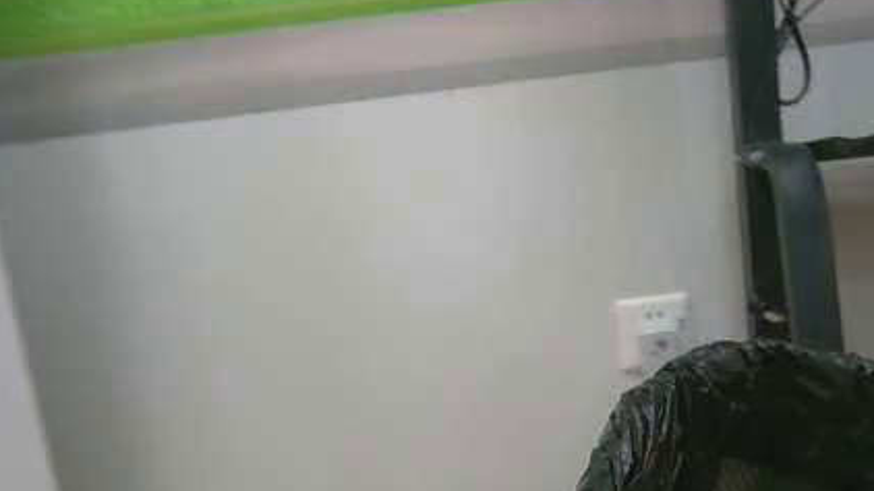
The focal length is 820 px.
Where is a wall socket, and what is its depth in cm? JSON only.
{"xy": [651, 324], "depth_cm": 93.5}
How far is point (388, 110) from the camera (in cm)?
88.6
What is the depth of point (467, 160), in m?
0.90
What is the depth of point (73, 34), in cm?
85.2
